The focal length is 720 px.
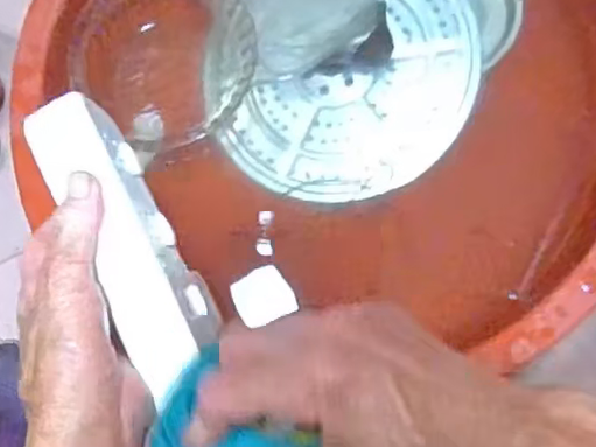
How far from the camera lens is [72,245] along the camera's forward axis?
30.7 centimetres

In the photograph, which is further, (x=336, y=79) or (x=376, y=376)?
(x=336, y=79)

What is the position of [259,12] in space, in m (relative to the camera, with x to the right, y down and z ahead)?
(-0.039, -0.188, 0.688)

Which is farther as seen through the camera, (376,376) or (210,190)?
(210,190)

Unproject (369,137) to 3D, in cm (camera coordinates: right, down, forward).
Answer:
(6.2, -7.7, 70.7)

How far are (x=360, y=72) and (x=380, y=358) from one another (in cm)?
48.7

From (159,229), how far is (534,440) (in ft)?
0.68

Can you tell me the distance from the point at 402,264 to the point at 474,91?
0.17m

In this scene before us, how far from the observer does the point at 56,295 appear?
11.43 inches

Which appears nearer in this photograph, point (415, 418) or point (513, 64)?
point (415, 418)

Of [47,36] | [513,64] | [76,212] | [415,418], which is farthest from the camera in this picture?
[513,64]

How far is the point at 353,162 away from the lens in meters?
0.70

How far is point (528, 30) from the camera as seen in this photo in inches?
27.29

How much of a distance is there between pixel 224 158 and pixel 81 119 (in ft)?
1.22

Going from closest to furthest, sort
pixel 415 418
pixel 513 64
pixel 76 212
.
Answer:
pixel 415 418, pixel 76 212, pixel 513 64

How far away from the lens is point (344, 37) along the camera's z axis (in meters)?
0.70

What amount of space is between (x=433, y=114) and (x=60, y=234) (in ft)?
1.53

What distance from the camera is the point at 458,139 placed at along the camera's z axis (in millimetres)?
699

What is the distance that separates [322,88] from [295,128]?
4.4cm

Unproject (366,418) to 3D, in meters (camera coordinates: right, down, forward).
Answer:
(0.024, 0.069, 0.255)

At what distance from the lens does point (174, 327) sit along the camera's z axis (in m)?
0.33

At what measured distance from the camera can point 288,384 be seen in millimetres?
262

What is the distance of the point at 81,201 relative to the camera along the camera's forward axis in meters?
0.32
